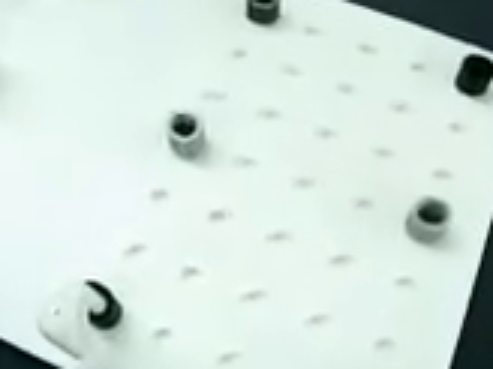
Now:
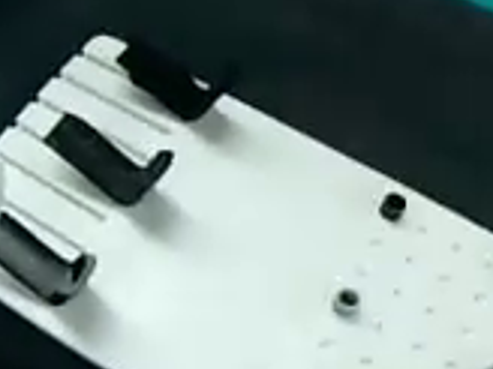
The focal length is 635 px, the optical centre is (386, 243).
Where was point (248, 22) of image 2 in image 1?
out of view
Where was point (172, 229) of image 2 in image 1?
out of view
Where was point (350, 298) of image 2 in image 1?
[187, 125]
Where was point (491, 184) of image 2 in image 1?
out of view
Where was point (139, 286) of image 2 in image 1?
out of view
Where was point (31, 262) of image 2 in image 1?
out of view
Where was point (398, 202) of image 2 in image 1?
out of view
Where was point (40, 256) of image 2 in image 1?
out of view
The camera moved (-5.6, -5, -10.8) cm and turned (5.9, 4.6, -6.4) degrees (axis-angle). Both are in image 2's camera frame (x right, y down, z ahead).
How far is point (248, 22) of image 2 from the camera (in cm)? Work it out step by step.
Same point in image 1: out of view, so can't triangulate
Depth by eye ~ 37.8 cm
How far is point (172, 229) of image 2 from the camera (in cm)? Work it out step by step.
Same point in image 1: out of view, so can't triangulate
Depth by eye ~ 29.3 cm
